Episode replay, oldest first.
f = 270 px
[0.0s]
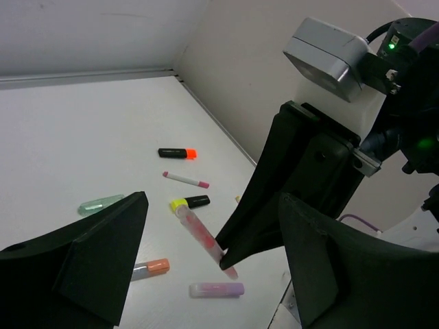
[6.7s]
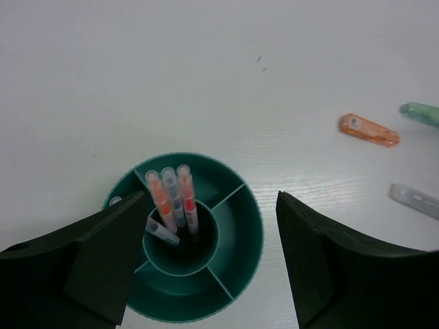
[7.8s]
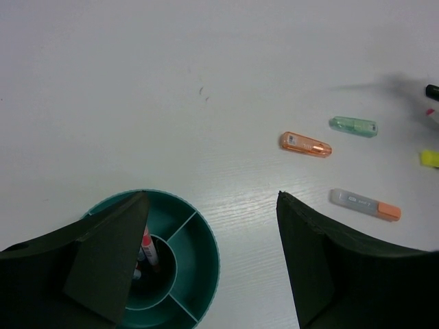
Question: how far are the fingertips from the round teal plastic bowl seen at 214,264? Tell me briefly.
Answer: Around 5.8in, I'd say.

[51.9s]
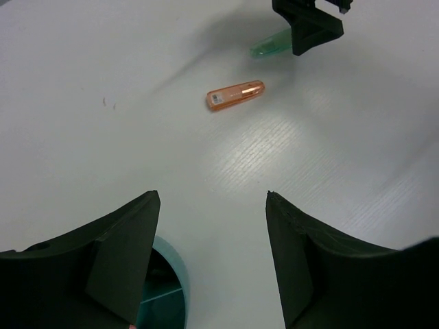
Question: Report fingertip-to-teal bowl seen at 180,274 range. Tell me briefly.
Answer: About 6.6in.

